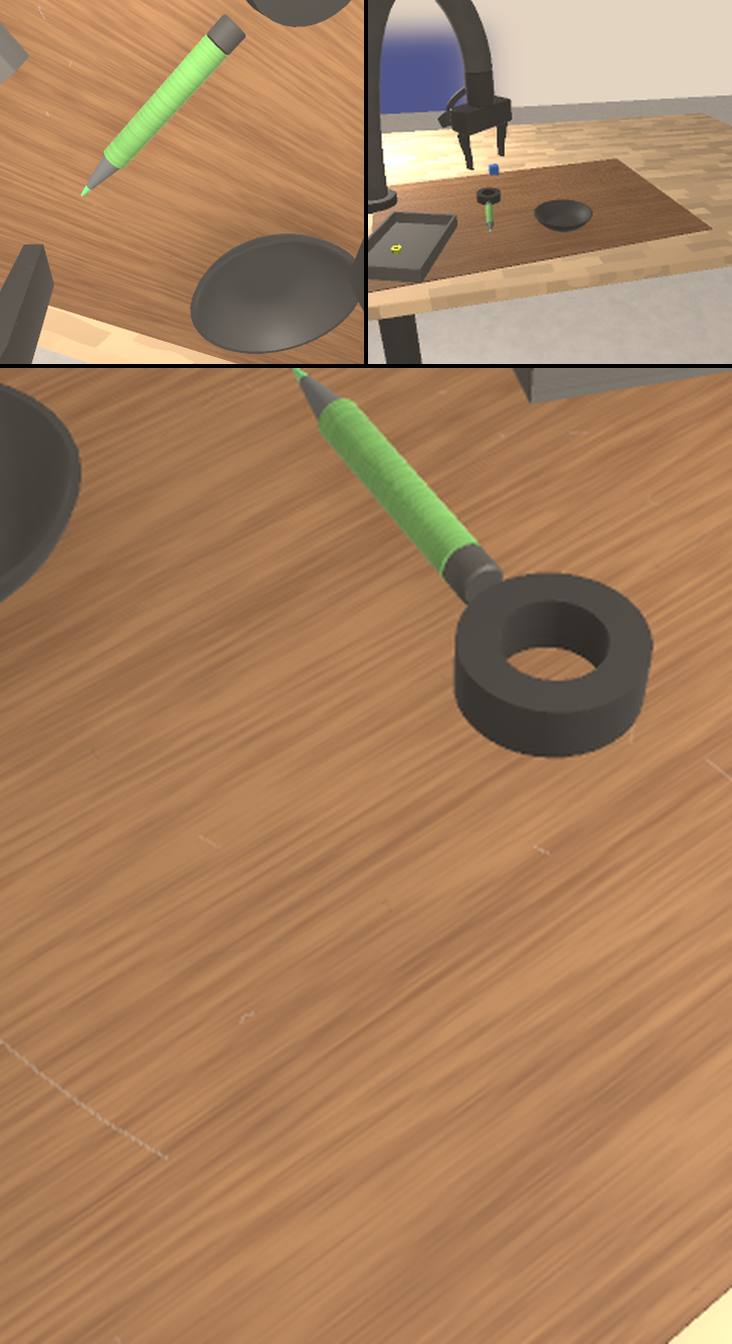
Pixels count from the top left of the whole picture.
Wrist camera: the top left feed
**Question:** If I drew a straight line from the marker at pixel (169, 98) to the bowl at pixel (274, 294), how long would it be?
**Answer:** 0.190 meters.

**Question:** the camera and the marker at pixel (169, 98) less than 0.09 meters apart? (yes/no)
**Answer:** No.

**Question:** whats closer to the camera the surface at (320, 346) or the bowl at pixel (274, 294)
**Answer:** The bowl at pixel (274, 294).

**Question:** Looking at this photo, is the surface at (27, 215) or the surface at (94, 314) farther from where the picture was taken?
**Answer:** The surface at (94, 314).

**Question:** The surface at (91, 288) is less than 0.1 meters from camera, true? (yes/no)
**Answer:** No.

